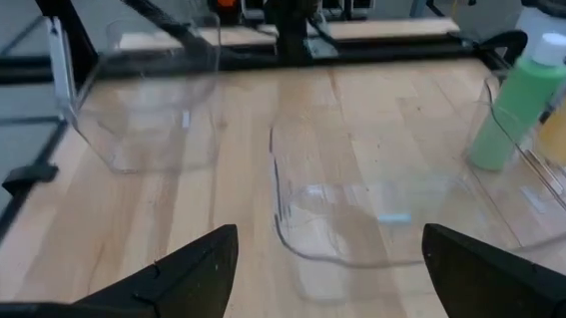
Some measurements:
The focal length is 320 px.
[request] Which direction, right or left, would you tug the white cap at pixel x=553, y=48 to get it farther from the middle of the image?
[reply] Right
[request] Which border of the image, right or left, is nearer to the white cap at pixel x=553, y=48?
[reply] Right
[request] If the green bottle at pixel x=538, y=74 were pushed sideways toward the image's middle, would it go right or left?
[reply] Left
